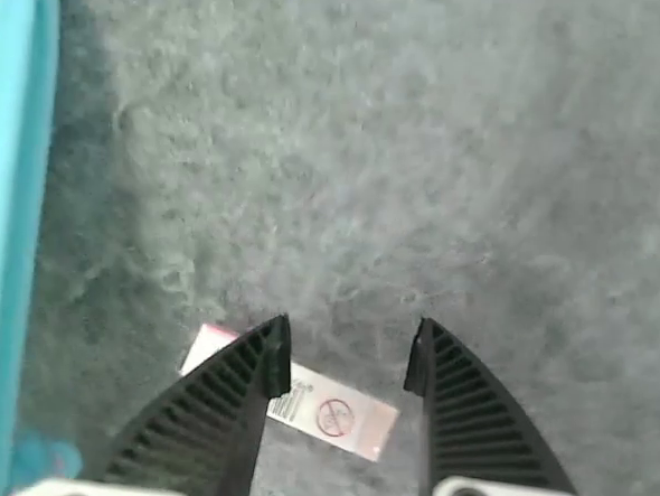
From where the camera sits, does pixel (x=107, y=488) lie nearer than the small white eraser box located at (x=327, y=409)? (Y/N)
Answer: Y.
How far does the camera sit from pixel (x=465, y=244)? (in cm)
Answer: The depth is 16.6 centimeters.
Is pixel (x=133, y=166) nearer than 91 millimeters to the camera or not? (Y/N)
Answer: N.
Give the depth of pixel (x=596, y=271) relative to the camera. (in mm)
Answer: Depth: 165 millimeters.
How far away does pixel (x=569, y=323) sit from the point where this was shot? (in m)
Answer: I'd say 0.162 meters.
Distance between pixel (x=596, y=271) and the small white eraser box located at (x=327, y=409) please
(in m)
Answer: Best guess: 0.098 meters.
